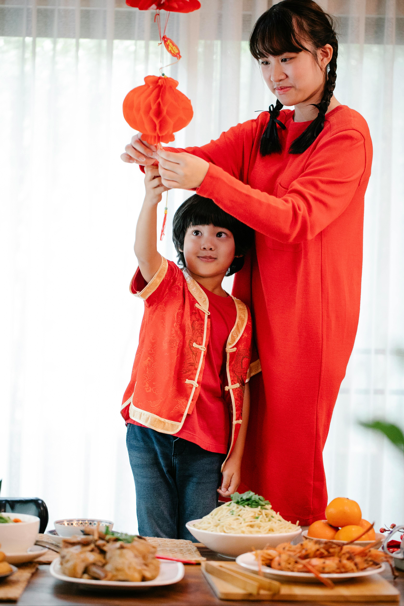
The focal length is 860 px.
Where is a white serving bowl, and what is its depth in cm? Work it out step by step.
Pixel: (238, 540)
Endpoints: (191, 534), (298, 535)
Size in the image = sqrt((298 - 191)^2 + (535 - 534)^2) = 107 px
True size ≈ 20.3 cm
Distance = focal length * true size / size in the image = 860 * 20.3 / 107 = 163.2 cm
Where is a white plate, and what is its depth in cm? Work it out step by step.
Pixel: (301, 576)
Endpoints: (237, 562), (382, 571)
Size in the image = sqrt((382 - 237)^2 + (571 - 562)^2) = 145 px
True size ≈ 25.3 cm
Distance = focal length * true size / size in the image = 860 * 25.3 / 145 = 150.1 cm
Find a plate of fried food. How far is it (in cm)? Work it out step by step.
Pixel: (315, 562)
Endpoints: (237, 562), (389, 562)
Size in the image = 389 - 237 = 152 px
True size ≈ 26.8 cm
Distance = focal length * true size / size in the image = 860 * 26.8 / 152 = 151.6 cm
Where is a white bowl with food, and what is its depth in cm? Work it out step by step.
Pixel: (242, 526)
Endpoints: (188, 528), (299, 526)
Size in the image = sqrt((299 - 188)^2 + (528 - 526)^2) = 111 px
True size ≈ 21.8 cm
Distance = focal length * true size / size in the image = 860 * 21.8 / 111 = 168.9 cm
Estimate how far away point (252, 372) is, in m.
2.375
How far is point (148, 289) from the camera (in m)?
2.254
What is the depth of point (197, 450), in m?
2.237
